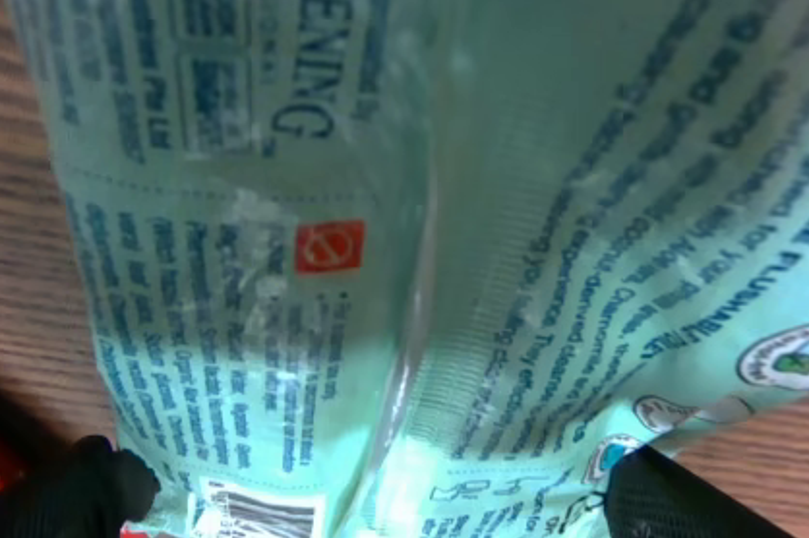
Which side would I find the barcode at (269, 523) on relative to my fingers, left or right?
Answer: left
